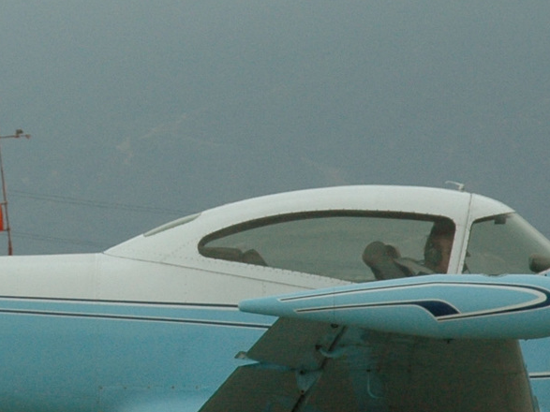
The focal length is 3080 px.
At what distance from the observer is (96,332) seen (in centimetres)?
2027

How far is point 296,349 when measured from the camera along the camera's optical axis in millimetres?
18552

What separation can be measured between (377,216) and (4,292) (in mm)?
2656

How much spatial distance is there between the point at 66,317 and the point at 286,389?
1.76 m

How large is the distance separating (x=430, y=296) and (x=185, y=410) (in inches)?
146

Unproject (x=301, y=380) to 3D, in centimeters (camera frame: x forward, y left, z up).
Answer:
(1914, -16, -109)

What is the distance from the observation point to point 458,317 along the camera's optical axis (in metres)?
16.7

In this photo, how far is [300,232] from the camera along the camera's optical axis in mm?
19678

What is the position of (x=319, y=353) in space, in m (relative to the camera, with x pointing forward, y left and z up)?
(18.51, -0.27, -0.89)

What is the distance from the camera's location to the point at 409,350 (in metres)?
18.5

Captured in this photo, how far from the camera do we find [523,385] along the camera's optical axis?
742 inches

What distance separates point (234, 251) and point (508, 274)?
2.08 m

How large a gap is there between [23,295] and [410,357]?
9.98ft

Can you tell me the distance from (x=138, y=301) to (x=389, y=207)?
1.88m

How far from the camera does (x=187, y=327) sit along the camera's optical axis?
20231 millimetres

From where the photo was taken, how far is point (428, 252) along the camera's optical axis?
19.4 m

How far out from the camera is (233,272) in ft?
65.9

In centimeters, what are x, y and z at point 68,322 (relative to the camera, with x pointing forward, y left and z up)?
(2031, 136, -77)
